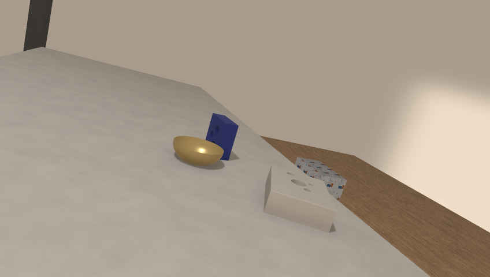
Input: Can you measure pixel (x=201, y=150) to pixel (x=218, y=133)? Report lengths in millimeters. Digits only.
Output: 61
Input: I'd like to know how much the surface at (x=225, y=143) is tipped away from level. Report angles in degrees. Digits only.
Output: 90
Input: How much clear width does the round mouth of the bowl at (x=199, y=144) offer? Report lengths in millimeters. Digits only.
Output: 118
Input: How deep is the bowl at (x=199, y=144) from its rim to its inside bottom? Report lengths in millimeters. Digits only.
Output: 33
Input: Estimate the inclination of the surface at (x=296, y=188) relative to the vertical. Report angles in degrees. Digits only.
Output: 89
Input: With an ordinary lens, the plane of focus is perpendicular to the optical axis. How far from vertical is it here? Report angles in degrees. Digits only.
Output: 13
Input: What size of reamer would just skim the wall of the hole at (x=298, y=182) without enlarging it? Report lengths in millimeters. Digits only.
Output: 33
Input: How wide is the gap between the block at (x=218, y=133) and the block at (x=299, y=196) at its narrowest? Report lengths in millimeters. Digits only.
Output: 128
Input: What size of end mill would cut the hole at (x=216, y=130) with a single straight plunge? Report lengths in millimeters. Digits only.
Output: 28
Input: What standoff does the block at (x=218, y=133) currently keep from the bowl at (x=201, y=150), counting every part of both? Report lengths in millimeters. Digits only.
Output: 8
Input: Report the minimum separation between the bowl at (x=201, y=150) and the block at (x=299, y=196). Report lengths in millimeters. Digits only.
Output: 115
